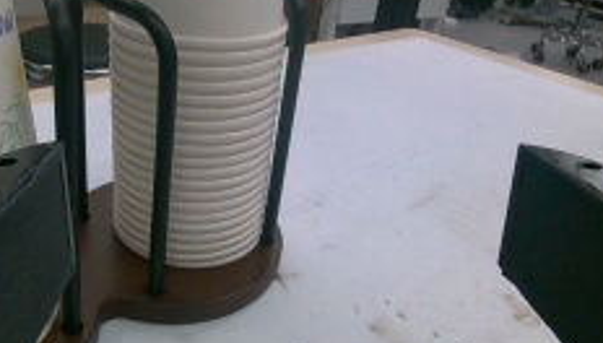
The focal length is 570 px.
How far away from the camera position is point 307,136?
0.419 meters

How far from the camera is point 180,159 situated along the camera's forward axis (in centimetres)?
22.0

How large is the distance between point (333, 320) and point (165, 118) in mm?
123

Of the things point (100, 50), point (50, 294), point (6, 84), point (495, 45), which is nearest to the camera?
point (50, 294)

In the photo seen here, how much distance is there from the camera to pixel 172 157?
0.653 feet

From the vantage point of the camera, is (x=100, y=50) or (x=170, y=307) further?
(x=100, y=50)

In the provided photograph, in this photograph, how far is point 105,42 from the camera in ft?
3.924

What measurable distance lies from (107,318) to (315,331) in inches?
3.46

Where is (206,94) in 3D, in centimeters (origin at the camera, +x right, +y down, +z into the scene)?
(-3.6, -2.9, 20.8)

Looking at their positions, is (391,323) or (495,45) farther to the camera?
(495,45)

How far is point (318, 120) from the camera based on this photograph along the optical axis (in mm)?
448

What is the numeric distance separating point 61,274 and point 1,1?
9.3 centimetres

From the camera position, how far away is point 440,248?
31.7cm

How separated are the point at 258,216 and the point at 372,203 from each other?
10.5cm

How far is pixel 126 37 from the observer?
20.5 centimetres

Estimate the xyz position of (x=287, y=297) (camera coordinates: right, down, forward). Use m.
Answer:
(-0.007, 0.058, 0.261)

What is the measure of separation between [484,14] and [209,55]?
4.264 meters

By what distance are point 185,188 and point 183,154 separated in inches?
0.62

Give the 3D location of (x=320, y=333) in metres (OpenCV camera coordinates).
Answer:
(0.008, 0.070, 0.245)

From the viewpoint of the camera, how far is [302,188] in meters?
0.352

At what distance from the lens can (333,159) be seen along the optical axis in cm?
39.2

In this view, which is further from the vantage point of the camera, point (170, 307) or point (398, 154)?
point (398, 154)

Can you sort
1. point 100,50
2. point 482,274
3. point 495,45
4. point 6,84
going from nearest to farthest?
point 6,84 < point 482,274 < point 100,50 < point 495,45
